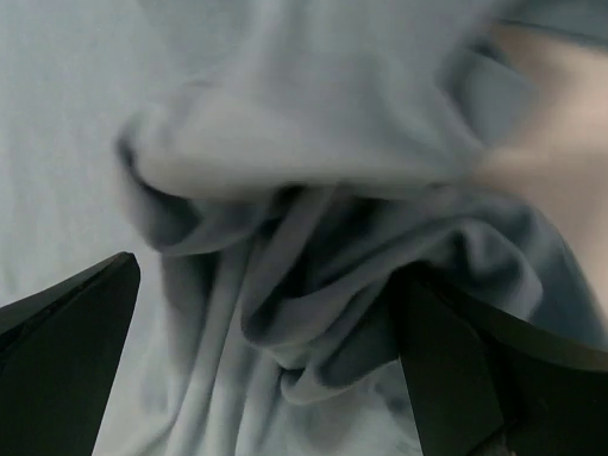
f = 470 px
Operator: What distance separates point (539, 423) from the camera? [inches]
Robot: About 2.6 inches.
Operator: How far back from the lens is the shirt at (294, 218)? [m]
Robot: About 0.137 metres.
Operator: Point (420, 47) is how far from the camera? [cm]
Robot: About 12.0 centimetres.
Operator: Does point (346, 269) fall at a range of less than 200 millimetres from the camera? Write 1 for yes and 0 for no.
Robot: 1
